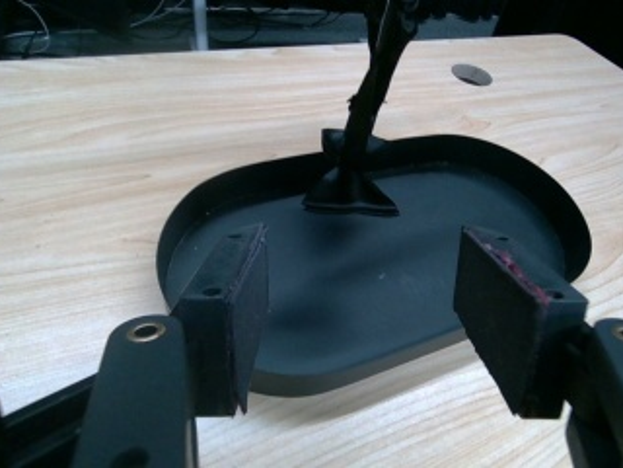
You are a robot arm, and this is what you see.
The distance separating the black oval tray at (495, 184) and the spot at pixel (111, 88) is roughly 343 millimeters.
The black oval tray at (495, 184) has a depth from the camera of 356 millimeters.
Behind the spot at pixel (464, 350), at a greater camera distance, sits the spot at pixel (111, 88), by 121 millimeters.
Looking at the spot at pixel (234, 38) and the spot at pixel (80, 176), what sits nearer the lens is the spot at pixel (80, 176).
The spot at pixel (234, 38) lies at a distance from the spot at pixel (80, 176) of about 1655 millimeters.
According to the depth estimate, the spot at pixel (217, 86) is 398 millimeters from the camera.
